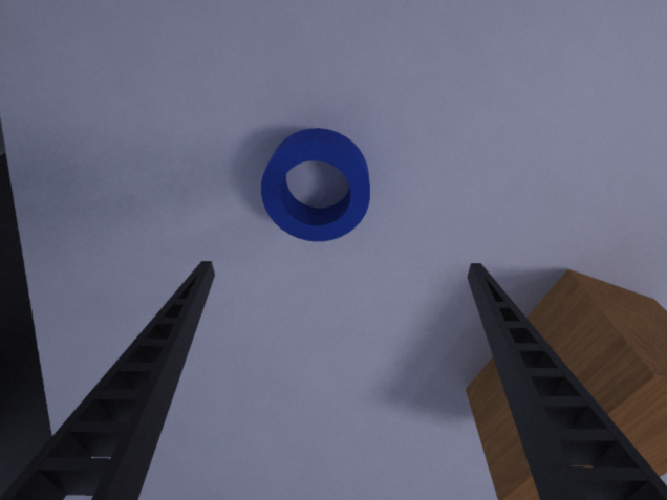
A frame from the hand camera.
camera to the block at pixel (604, 360) distance pls
Give it in metres. A rough figure will do. Tell me briefly. Depth: 0.18 meters.
What distance is there between the block at pixel (604, 360) and the spot at pixel (88, 80)? Give it in metres. A rough figure will do. Tell me briefly. Best guess: 0.26 meters.
how far is the spot at pixel (394, 399) from the spot at pixel (49, 223) in real life
Give it in metres. A rough figure will do. Tell me briefly. Around 0.24 meters, point to point.
Determine whether the spot at pixel (88, 80) or the spot at pixel (49, 223) is closer to the camera. Answer in a sentence. Pretty sure it's the spot at pixel (88, 80).
